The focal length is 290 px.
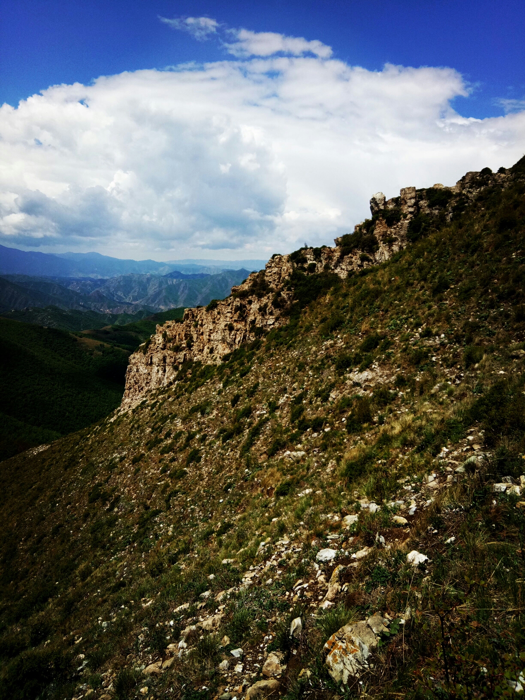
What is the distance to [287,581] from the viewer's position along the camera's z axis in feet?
25.2

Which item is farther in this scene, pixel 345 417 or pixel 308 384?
pixel 308 384

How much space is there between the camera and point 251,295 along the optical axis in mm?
36219

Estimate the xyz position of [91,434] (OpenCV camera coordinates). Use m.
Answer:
(-26.56, 13.13, 44.59)

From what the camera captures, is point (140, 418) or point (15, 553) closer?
point (15, 553)

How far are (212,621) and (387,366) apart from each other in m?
13.5

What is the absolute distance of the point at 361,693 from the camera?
405 centimetres

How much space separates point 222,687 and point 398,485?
21.1 ft

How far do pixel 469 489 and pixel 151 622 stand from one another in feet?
35.7

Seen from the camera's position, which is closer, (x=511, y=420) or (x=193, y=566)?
(x=511, y=420)

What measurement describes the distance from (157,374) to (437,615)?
148ft

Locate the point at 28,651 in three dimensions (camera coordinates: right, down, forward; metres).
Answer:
(-10.79, 13.95, 13.30)

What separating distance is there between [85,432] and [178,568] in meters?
43.5

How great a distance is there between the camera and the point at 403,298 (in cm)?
2062

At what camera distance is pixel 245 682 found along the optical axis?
5.61 metres

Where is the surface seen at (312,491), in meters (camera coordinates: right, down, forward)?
(2.00, 5.74, 11.64)

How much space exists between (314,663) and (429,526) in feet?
12.0

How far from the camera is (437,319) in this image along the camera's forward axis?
1684cm

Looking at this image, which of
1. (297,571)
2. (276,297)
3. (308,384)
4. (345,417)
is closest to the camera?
(297,571)

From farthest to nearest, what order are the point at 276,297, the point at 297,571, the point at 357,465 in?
the point at 276,297
the point at 357,465
the point at 297,571

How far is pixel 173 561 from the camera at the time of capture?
1381 cm

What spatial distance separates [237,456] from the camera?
1906 cm

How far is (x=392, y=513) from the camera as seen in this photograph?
26.0ft
